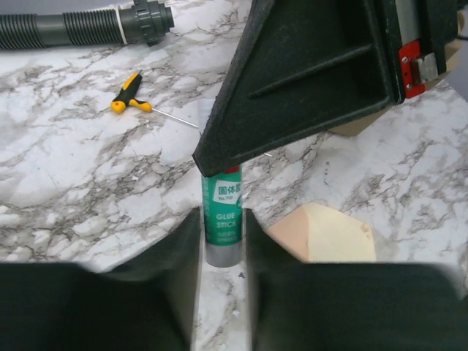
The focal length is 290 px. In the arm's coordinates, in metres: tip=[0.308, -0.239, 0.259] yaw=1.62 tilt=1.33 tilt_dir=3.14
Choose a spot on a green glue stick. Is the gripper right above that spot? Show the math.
Green glue stick: at (221, 189)
Where the gripper would land: (223, 215)
Offset right in the picture ≈ -0.003 m
Offset up in the picture ≈ 0.006 m
Picture right, in the arm's axes = (cos(yaw), sin(yaw)) = (cos(1.62), sin(1.62)) = (-0.049, 0.999)
Picture up, in the arm's axes = (-sin(yaw), cos(yaw)) = (-0.999, -0.049)
Move = offset right * picture right + offset up * picture up = -0.003 * (-0.049, 0.999) + 0.006 * (-0.999, -0.049) = (-0.006, -0.003) m
New position = tip + move = (0.308, -0.239) + (-0.006, -0.003) = (0.302, -0.242) m
Length of the move = sqrt((-0.006)^2 + (-0.003)^2) = 0.007 m
Lined up (within 0.02 m)? 0.007 < 0.02, so yes
